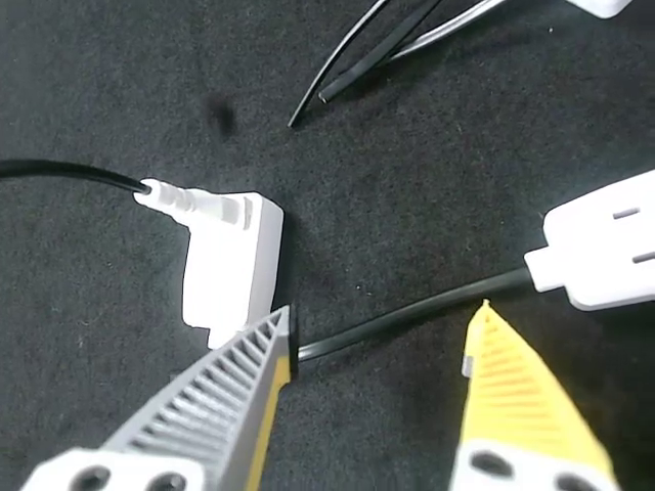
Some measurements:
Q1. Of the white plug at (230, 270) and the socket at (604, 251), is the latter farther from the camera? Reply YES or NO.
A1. NO

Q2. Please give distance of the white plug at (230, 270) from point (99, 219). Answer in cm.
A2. Roughly 9.2 cm.

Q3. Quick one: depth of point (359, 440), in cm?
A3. The depth is 14.7 cm.

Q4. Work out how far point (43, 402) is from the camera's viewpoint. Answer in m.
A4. Depth: 0.202 m.

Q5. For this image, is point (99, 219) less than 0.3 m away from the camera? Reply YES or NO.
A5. YES

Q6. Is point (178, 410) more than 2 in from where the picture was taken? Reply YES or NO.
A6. YES

